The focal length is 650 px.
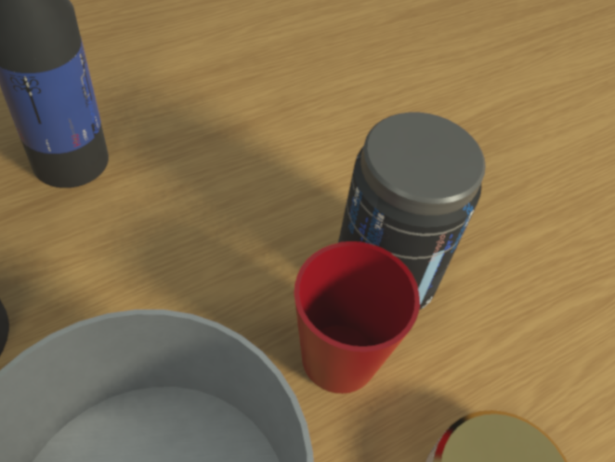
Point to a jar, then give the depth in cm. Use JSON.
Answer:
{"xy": [414, 193], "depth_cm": 36.2}

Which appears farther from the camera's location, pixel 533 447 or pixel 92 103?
pixel 92 103

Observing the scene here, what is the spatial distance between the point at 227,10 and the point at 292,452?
472 mm

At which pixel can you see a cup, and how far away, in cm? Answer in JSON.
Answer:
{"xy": [352, 312], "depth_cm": 44.3}

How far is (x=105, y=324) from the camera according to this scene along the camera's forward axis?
347 mm

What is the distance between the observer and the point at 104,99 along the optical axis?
57.4 centimetres

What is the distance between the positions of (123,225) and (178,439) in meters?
0.174

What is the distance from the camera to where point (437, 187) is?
366 millimetres

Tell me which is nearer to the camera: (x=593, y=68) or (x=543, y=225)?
(x=543, y=225)

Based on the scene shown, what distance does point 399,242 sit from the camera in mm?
389

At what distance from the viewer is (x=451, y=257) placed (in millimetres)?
424

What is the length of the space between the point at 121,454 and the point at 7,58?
256 millimetres

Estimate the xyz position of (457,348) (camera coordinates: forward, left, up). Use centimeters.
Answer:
(45.7, -10.6, -8.3)

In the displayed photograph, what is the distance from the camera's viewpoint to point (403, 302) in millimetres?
394

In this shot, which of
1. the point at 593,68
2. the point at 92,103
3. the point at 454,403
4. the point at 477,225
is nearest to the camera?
the point at 454,403

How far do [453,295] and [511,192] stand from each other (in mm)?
122

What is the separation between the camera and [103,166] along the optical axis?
0.522 meters

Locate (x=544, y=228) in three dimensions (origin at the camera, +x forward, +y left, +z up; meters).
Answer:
(0.529, -0.195, 0.002)

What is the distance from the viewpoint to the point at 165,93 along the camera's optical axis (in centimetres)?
58.5
